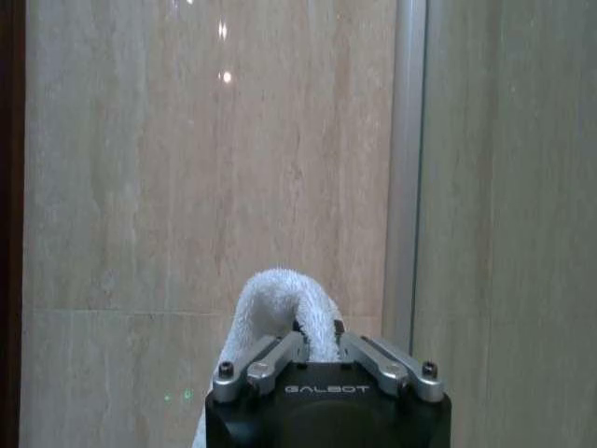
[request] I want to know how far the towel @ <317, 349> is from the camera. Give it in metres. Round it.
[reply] Depth: 0.16 m.
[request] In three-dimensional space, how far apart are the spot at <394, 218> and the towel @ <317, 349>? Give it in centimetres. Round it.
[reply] approx 29 cm
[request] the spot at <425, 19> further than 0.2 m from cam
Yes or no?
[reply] yes
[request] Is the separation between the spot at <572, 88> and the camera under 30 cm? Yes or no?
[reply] no
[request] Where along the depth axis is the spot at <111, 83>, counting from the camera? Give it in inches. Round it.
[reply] 16 in.
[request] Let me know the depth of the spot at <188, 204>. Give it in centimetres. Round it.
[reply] Maybe 41 cm.
